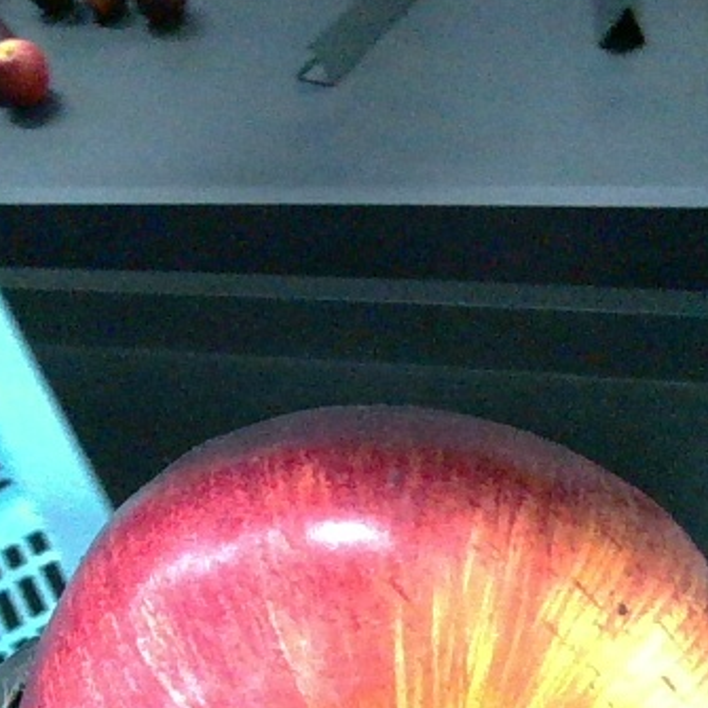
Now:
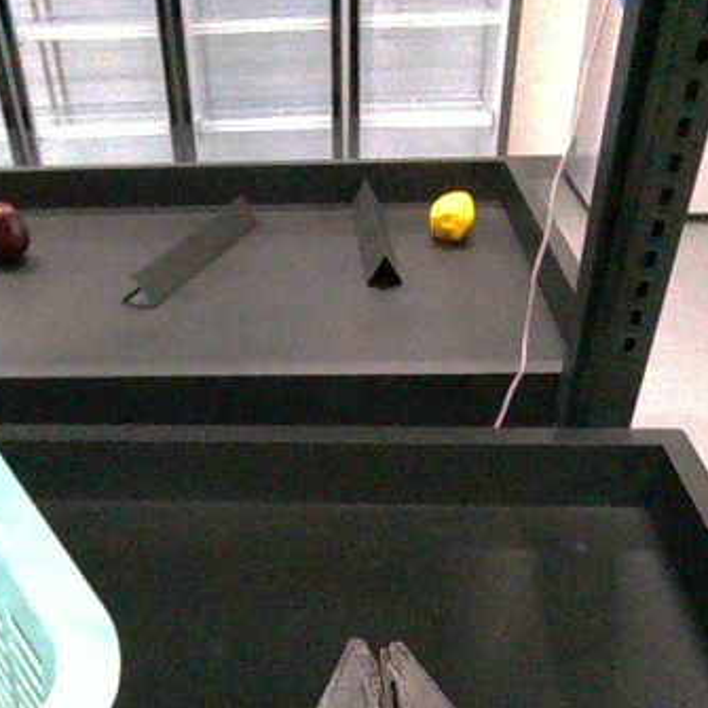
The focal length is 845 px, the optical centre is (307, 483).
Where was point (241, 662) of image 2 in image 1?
hidden
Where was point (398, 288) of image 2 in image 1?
[641, 51]
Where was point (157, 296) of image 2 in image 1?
[337, 69]
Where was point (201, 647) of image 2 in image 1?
hidden
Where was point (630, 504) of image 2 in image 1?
out of view
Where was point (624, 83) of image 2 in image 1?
out of view
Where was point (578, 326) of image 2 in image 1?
out of view
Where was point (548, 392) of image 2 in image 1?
out of view
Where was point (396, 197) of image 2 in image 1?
out of view
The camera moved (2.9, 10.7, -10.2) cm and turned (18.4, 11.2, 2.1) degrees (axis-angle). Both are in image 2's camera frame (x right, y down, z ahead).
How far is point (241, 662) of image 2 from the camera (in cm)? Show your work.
Same point in image 1: hidden, so can't triangulate
Depth by eye ≈ 61.4 cm
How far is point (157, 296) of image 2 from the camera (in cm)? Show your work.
Same point in image 1: (337, 69)
Lens distortion: small
Corrected for the turn = (337, 69) rotated by (-18.4, -11.2, -2.1) degrees = (165, 368)
Shift in y = 368 - 296 = 72 px
Pixels from centre = 368 - 483 = -115 px
Depth = (focal length · move down - pixels from centre · move ahead) / shift = (845 · 10.7 - (-115) · (-10.2)) / 72 = (9041.5 - 1173) / 72 = 7868.5 / 72 = 109.3 cm
